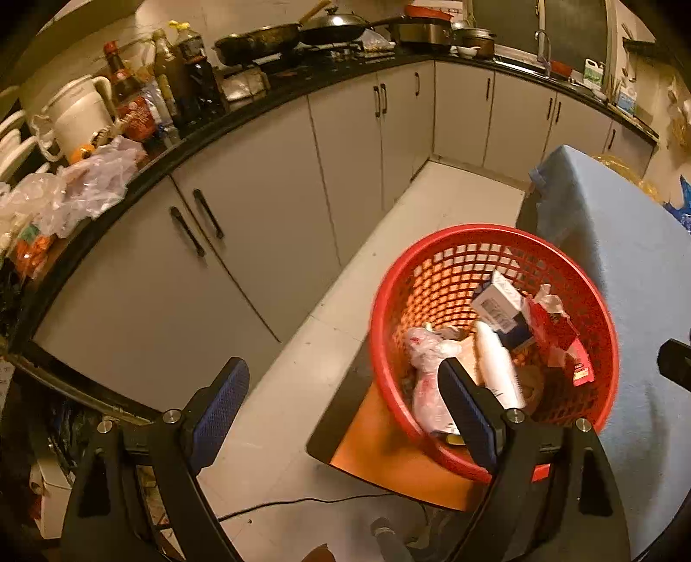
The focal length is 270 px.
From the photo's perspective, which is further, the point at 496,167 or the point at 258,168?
the point at 496,167

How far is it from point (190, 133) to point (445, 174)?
1.56 meters

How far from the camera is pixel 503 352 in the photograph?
205 millimetres

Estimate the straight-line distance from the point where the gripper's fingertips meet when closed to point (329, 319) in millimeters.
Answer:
894

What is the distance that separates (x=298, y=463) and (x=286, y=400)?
0.741 ft

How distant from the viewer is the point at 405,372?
215 millimetres

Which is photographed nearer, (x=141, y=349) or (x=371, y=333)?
(x=371, y=333)

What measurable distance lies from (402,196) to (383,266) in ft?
1.74

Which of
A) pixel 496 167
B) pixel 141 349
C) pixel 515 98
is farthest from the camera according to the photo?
pixel 496 167

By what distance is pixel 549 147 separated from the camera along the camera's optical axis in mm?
1043

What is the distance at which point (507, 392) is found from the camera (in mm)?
183

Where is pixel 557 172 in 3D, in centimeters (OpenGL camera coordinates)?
(42.0, 22.8, -36.1)

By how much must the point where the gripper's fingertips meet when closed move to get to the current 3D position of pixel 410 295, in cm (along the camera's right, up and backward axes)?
(5.8, 2.9, -9.3)

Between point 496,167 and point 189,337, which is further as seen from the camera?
point 496,167

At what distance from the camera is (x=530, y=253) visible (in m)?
0.20

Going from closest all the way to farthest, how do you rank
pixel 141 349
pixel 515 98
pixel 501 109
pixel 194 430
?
1. pixel 194 430
2. pixel 141 349
3. pixel 515 98
4. pixel 501 109

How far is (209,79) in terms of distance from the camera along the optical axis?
442mm

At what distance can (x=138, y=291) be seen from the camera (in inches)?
15.08

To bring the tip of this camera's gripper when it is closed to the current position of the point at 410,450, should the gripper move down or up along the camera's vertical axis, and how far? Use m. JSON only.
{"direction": "down", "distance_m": 0.156}

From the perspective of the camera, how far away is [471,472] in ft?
0.35

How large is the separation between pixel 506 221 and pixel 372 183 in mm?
791

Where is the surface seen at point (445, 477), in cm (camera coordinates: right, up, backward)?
(11.8, -21.9, -23.7)

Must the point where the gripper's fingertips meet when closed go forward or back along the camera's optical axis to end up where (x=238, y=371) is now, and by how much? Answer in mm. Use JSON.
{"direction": "back", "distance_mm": 31}

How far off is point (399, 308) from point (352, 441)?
0.19 m

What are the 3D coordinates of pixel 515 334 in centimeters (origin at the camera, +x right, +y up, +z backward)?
(16.2, -4.3, -21.3)

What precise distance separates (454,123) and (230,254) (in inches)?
60.36

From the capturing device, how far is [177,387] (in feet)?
1.76
